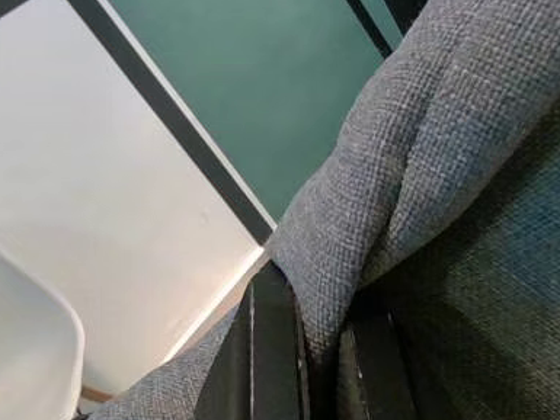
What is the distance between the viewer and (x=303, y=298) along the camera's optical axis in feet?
0.284

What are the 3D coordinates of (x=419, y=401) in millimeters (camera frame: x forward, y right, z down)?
(74, 17, 24)

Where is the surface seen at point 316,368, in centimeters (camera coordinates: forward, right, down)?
(8.3, 0.5, 2.2)

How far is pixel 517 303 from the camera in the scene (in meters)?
0.091

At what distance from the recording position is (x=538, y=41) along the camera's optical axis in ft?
0.238

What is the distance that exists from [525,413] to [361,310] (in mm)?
33

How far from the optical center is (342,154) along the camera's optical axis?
0.087 m

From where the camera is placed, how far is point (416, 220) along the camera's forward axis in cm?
8.0

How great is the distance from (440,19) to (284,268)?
0.042 meters

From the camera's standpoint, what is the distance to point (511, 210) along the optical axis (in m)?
0.087

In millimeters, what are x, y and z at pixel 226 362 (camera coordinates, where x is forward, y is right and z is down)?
(81, -7, 21)

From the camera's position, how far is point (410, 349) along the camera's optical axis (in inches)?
3.11

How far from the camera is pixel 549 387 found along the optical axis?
0.304 ft

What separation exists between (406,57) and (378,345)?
0.040 meters

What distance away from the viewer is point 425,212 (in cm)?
7.9

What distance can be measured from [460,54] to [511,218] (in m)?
0.026

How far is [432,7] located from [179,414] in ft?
0.250
